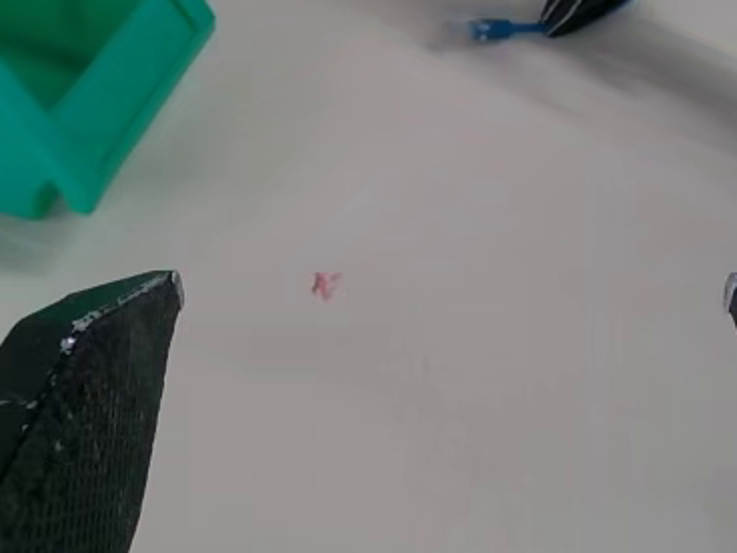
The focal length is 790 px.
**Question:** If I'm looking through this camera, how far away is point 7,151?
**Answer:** About 23.8 centimetres

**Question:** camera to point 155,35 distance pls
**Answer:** About 28.6 centimetres

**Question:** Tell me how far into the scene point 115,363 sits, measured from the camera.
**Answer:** About 8.0 centimetres

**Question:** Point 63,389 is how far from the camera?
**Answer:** About 6.9 centimetres

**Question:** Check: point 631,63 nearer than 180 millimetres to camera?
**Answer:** No

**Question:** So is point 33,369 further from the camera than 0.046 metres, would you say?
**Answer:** Yes

